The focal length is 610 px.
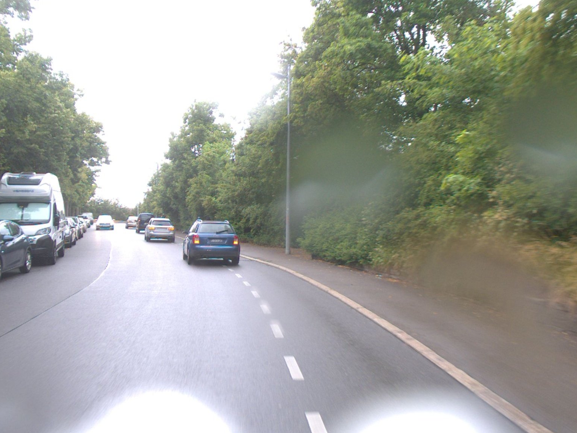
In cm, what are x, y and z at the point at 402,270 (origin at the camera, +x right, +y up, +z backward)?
(276, -124, -1486)

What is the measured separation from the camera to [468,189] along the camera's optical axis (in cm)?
1266

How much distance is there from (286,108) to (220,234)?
34.8 ft

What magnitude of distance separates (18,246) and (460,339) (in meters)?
12.4

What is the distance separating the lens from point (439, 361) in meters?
6.58

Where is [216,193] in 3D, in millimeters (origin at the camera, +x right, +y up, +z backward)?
(-5067, 1558, -42873)

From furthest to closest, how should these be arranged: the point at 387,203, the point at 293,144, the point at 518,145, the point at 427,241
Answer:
the point at 293,144 > the point at 387,203 > the point at 427,241 > the point at 518,145

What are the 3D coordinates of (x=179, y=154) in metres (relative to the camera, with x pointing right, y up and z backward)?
(-9.33, 5.05, -52.00)

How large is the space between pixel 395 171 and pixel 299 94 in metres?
13.9

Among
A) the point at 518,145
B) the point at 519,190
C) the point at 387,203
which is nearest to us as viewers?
the point at 519,190

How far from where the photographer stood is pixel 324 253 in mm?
21033

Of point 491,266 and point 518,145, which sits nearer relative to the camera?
point 491,266

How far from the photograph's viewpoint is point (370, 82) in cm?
2234

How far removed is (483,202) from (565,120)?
7.57 ft

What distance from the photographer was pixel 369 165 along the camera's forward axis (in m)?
26.7

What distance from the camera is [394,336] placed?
8.03 meters

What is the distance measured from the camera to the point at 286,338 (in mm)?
7777

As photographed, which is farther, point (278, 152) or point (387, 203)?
point (278, 152)

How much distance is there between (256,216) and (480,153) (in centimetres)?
2361

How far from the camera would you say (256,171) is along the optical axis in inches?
1418

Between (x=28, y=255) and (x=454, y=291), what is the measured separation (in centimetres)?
1154

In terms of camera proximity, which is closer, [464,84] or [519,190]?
[519,190]

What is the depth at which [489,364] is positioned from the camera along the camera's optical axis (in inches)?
250
